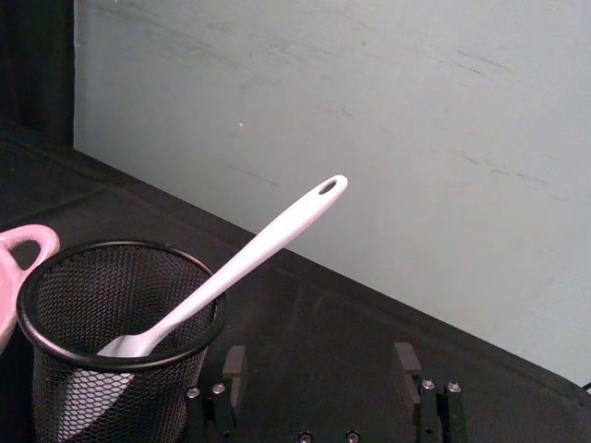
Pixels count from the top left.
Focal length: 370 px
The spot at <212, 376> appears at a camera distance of 27.4 centimeters.
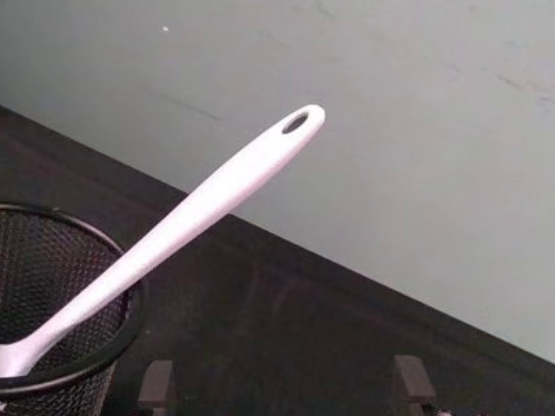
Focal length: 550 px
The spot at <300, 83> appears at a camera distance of 70.1 centimeters.
